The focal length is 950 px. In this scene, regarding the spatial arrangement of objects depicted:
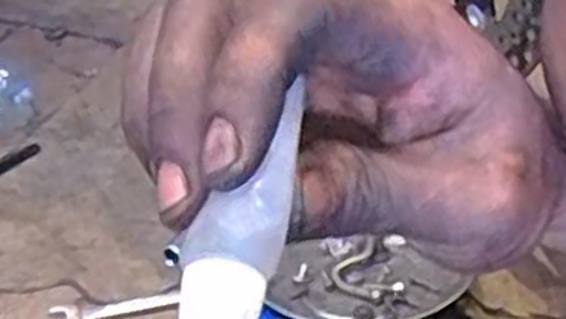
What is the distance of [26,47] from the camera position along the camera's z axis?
90.0 cm

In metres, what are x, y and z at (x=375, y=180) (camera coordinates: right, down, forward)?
(0.021, 0.005, 0.216)

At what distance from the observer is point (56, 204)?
706 millimetres

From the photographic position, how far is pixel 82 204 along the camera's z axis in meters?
0.708

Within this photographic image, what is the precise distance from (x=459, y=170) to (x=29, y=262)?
48.7cm

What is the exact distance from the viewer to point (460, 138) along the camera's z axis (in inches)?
8.94

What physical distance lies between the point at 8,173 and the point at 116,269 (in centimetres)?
14.5

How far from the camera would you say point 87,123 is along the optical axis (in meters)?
0.807

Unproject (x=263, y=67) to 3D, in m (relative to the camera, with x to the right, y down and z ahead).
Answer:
(-0.004, -0.018, 0.186)

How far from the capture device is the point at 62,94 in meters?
0.840

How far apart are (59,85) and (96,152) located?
4.47 inches

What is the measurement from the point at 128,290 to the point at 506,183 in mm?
443

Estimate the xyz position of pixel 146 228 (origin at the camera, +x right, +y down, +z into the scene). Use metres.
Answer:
(-0.099, 0.050, 0.690)

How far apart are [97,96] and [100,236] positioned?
0.201 metres

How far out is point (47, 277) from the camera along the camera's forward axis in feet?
2.104

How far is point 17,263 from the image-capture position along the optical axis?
652 millimetres

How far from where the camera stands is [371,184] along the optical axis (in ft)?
0.707

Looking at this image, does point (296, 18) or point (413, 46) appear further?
point (413, 46)

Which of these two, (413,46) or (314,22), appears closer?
(314,22)

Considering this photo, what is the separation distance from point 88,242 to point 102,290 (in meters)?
0.053
